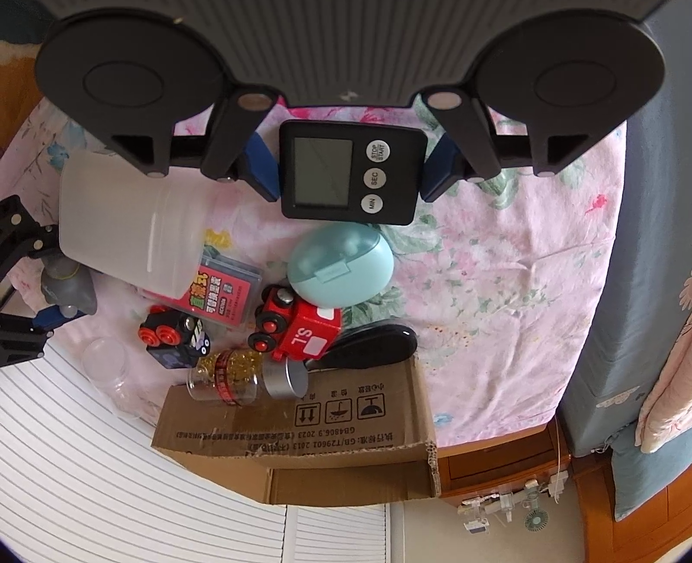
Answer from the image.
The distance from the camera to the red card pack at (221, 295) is 19.5 cm.
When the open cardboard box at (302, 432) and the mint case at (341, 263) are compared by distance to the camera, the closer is the mint case.
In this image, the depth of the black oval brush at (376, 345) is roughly 22.0 cm.
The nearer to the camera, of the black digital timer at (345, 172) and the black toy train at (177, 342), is the black digital timer.
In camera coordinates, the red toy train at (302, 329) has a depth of 18.8 cm.
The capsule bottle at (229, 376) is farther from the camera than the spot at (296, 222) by 4.1 cm.
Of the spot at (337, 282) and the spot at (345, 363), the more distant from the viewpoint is the spot at (345, 363).
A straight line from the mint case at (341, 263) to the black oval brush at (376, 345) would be 8.1 cm long.
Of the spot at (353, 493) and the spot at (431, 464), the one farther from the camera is the spot at (353, 493).
